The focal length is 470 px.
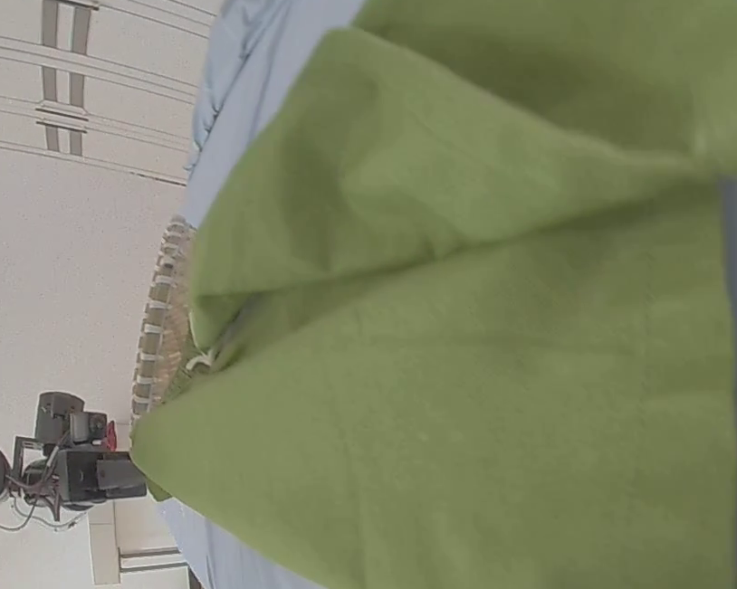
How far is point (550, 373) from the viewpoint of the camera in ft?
0.36

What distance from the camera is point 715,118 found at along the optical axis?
0.267ft

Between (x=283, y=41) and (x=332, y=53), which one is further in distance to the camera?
(x=283, y=41)

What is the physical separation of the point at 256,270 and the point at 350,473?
0.383ft

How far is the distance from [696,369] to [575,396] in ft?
0.10

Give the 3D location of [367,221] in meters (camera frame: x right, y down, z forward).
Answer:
(-0.001, -0.029, 0.194)

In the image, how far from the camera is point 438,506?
13.0 cm

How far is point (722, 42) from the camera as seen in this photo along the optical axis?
0.08m

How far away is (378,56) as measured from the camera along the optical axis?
0.17 metres

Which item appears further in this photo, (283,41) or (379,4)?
(283,41)

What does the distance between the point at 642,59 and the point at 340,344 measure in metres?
0.14

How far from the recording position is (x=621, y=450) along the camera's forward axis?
0.289ft

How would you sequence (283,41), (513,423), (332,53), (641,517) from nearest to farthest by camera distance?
(641,517) < (513,423) < (332,53) < (283,41)

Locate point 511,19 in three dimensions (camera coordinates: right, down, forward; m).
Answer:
(0.041, -0.093, 0.143)

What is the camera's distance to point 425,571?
0.424ft

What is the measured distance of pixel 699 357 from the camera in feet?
0.26

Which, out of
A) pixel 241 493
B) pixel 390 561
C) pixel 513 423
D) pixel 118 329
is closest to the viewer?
pixel 513 423

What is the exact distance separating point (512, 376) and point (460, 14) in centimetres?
13.2

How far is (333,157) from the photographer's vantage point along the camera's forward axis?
202mm

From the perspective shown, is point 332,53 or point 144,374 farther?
point 144,374

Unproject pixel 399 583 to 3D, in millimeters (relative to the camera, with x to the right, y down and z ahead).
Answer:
(5, 94, 139)

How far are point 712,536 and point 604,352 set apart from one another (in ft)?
0.16

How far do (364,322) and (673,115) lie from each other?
0.12 metres
